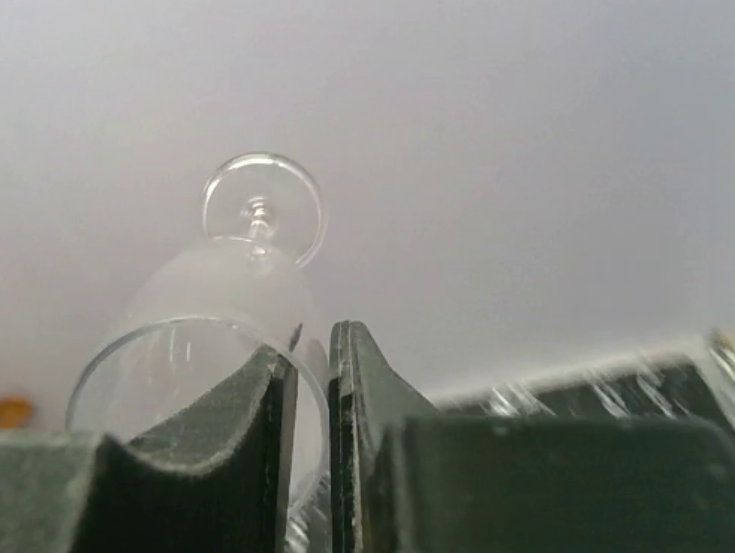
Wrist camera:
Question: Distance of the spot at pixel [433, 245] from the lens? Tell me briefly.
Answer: It's about 0.742 m away.

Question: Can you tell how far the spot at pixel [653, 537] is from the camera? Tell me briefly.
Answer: About 0.032 m.

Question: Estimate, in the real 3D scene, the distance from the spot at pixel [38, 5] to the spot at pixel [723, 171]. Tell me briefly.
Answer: Close to 0.773 m.

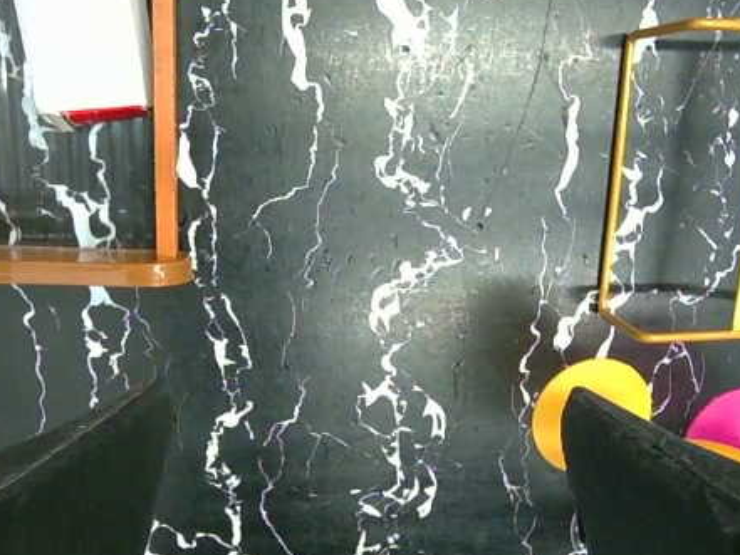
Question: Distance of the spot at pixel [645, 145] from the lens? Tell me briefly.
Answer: It's about 0.354 m away.

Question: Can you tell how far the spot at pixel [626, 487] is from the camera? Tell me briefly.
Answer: About 0.109 m.

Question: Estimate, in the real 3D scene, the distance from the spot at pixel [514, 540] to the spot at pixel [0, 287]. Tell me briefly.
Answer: Close to 0.328 m.

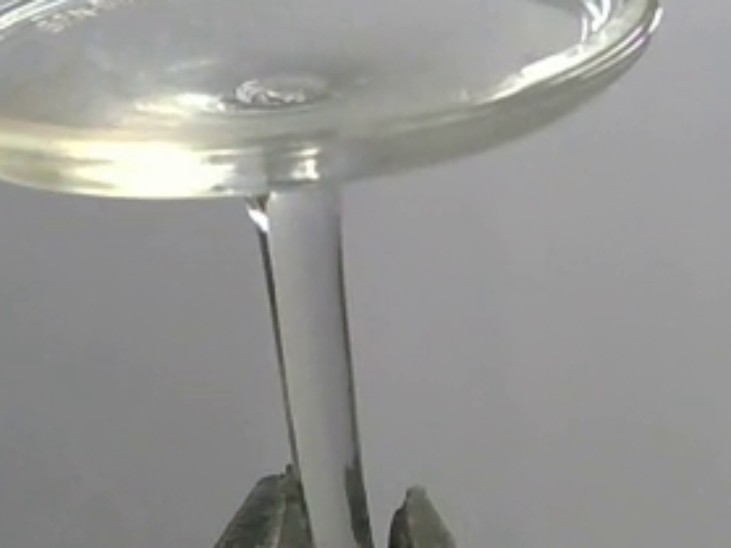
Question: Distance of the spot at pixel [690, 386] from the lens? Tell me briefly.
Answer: It's about 0.733 m away.

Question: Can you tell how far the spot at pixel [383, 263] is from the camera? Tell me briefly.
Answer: About 0.678 m.

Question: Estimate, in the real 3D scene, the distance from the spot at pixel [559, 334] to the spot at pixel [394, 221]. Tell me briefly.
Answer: Close to 0.141 m.

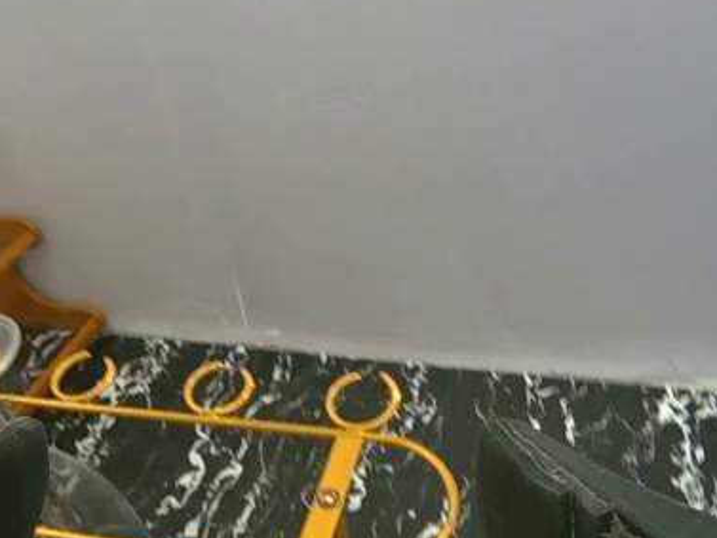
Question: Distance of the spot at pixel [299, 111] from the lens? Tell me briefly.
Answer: It's about 0.718 m away.

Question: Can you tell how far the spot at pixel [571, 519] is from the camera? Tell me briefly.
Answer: About 0.102 m.

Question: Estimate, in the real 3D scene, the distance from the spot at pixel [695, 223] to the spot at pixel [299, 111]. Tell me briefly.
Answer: Close to 0.368 m.

